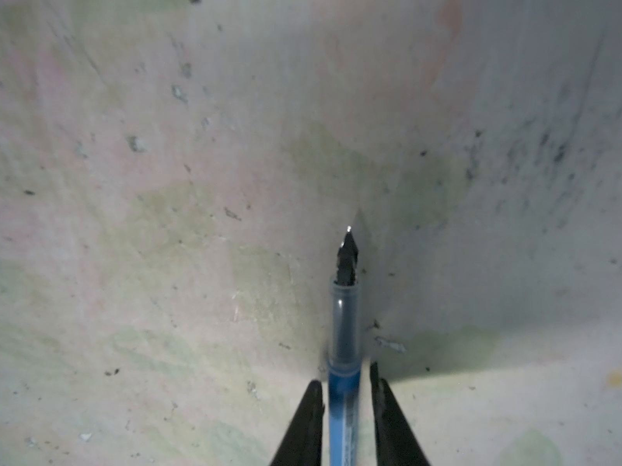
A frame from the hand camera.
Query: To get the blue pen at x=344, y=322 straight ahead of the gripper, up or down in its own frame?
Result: Up
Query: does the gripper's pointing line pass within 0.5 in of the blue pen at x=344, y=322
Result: No
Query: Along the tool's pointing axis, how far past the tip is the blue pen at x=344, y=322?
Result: About 6 mm
